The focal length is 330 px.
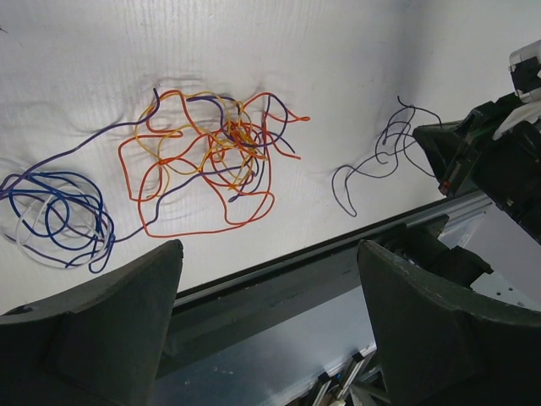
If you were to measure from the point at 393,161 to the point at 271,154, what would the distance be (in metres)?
0.211

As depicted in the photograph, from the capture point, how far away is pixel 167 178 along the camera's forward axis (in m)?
0.282

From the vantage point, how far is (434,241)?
608 millimetres

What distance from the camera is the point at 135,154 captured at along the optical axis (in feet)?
0.832

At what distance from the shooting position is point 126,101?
228mm

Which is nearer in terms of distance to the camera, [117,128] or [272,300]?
[117,128]

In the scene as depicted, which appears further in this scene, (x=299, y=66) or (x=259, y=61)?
(x=299, y=66)

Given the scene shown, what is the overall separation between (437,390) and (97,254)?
0.857 ft

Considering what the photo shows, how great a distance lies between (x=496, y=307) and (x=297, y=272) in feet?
1.393

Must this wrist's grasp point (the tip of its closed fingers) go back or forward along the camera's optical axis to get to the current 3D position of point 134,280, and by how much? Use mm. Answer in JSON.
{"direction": "back", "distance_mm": 51}

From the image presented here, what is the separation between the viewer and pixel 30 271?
0.265m

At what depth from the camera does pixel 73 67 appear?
200 mm

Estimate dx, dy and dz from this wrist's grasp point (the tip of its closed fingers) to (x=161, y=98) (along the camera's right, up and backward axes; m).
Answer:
(-0.079, 0.096, -0.089)

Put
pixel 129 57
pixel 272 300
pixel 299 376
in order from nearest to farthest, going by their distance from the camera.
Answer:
pixel 129 57 < pixel 272 300 < pixel 299 376

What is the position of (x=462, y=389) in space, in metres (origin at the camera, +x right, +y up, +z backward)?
(0.040, -0.038, -0.069)

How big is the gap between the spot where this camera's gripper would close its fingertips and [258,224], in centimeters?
23.4

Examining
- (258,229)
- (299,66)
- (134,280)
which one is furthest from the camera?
(258,229)

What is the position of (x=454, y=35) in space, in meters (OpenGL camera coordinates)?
(0.204, 0.193, -0.368)

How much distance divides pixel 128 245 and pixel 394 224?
440 mm

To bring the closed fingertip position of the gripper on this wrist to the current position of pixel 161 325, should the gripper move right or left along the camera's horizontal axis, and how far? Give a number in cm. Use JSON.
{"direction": "left", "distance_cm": 3.9}

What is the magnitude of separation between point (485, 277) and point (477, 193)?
26.6 cm

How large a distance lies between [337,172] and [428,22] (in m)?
0.180

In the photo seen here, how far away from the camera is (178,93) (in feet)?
0.794

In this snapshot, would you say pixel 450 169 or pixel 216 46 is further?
pixel 450 169

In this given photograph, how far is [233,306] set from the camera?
0.453 meters

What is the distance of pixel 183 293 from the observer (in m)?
0.385

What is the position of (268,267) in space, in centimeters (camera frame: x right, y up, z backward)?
(-0.6, -8.0, -44.9)
